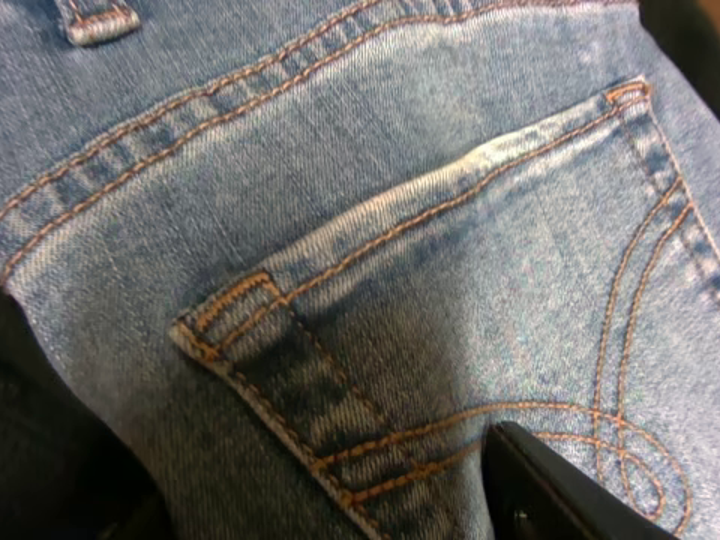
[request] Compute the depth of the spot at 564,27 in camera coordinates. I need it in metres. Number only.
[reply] 0.134
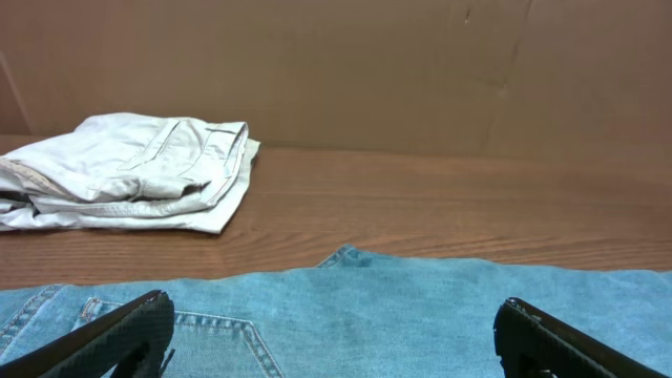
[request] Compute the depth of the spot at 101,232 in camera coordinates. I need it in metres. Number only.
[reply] 0.370
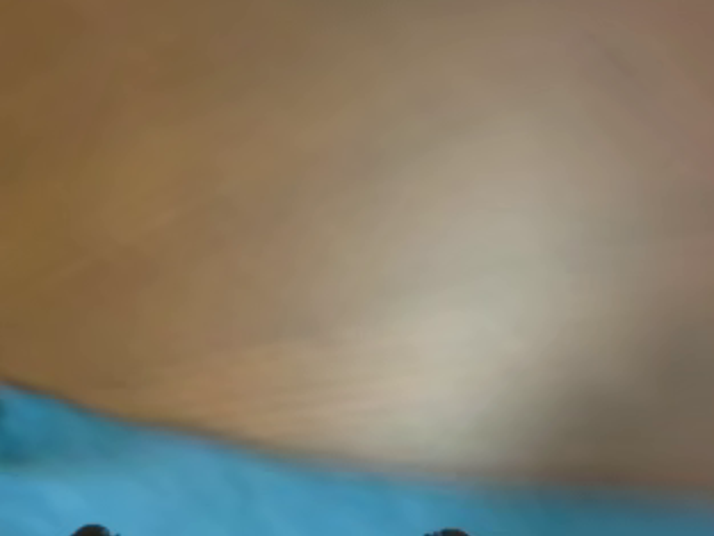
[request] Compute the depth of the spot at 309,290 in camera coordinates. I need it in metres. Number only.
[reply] 0.468
